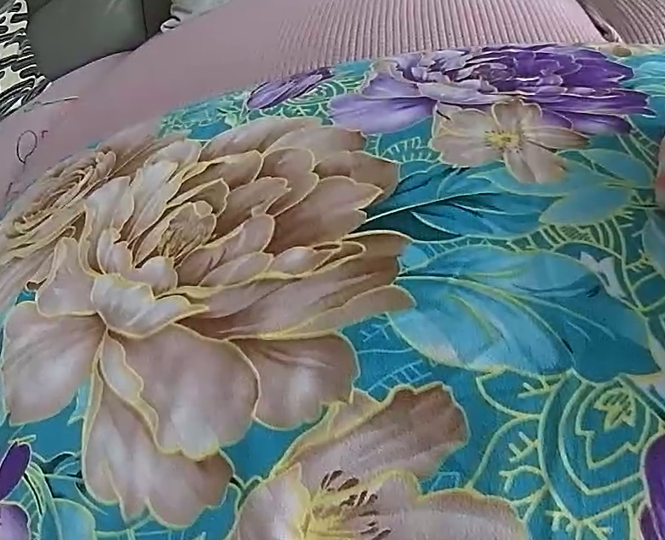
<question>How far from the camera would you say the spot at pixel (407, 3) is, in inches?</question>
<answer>20</answer>
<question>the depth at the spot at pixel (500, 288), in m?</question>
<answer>0.20</answer>
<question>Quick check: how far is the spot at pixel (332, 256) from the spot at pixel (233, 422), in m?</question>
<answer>0.09</answer>
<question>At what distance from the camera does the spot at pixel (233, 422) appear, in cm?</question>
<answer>20</answer>
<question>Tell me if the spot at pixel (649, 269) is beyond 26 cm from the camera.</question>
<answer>no</answer>
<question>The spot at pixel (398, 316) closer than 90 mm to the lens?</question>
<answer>no</answer>
